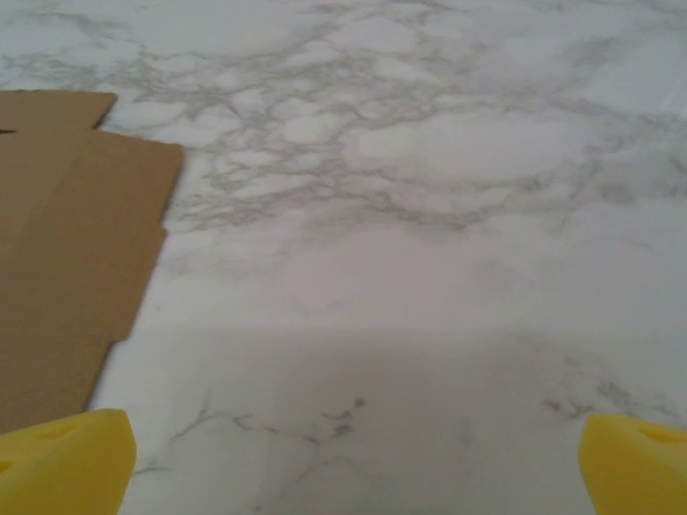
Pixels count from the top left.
1. Next: the spot at pixel <446, 158> or the spot at pixel <680, 2>, which is closer to the camera?
The spot at pixel <446, 158>.
2. What's the distance to the spot at pixel <301, 488> from the camera position?
14 cm.
3. What's the range from the camera to the spot at pixel <324, 149>?
24 cm.
4. the depth at the spot at pixel <670, 246>?
19 cm.
